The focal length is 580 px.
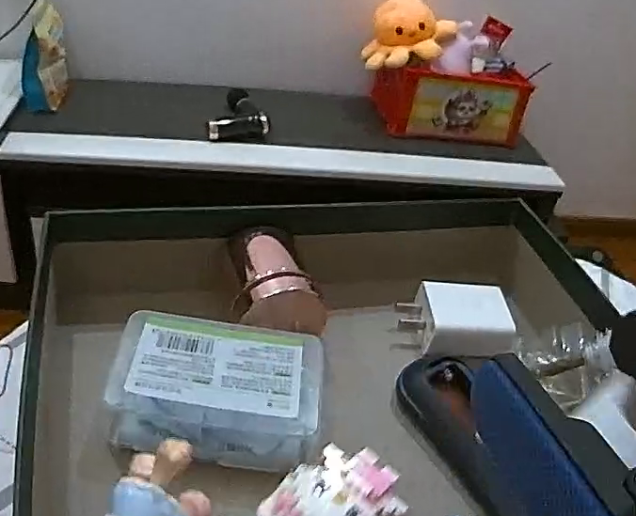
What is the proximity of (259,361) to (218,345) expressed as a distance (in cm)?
1.9

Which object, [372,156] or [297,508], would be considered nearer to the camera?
[297,508]

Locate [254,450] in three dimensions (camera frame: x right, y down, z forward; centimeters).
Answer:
(-2.4, 8.0, 22.8)

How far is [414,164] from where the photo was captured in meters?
1.151

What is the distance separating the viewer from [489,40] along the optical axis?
1292 mm

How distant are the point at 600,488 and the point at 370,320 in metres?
0.252

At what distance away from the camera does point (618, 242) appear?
182.5cm

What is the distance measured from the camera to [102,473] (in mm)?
221

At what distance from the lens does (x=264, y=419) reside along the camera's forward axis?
22.6 cm

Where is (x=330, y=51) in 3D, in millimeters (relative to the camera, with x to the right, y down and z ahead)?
(38, -484, 1308)

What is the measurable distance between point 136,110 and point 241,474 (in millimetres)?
1053

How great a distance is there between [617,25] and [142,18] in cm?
127.1

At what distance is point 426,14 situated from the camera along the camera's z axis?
1.139 m

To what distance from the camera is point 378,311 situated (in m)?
0.332

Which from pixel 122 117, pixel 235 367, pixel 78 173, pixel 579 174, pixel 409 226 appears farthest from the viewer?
pixel 579 174

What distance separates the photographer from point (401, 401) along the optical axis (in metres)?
0.281

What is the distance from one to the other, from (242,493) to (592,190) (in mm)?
1773

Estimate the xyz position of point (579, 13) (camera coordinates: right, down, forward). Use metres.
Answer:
(0.723, -0.620, 1.342)

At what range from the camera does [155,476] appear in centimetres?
19.4

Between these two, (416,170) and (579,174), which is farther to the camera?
(579,174)

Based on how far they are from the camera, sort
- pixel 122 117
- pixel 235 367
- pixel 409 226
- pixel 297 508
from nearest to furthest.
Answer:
pixel 297 508 < pixel 235 367 < pixel 409 226 < pixel 122 117

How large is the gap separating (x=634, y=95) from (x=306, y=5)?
41.13 inches
